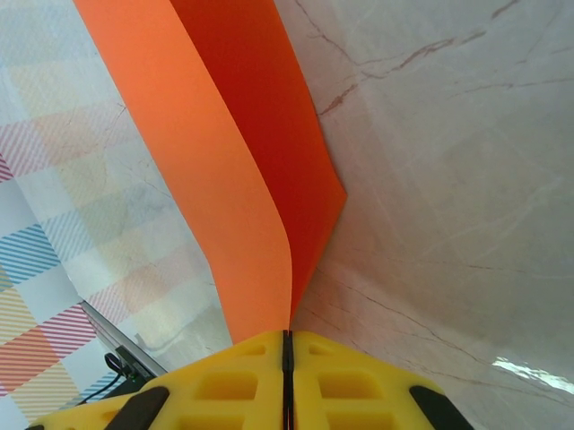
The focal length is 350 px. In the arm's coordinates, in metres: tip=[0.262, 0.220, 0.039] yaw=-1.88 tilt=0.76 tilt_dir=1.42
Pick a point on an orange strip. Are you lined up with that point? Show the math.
Orange strip: pixel (176, 107)
Going straight down, the gripper lands at: (354, 287)
Error right in the image ≈ -0.061 m
Error up in the image ≈ 0.050 m
Image right, in the arm's axes = (cos(yaw), sin(yaw)) = (cos(-1.88), sin(-1.88)) = (-0.304, -0.953)
Image up, in the arm's axes = (-sin(yaw), cos(yaw)) = (0.953, -0.304)
Move = error right × image right + error up × image up = -0.061 × (-0.304, -0.953) + 0.050 × (0.953, -0.304) = (0.066, 0.043) m
Goal = tip + move = (0.262, 0.220) + (0.066, 0.043) = (0.328, 0.263) m
Distance to move = √(0.066² + 0.043²) = 0.079 m
Lined up (within 0.02 m)? 0.079 ≥ 0.02, so no
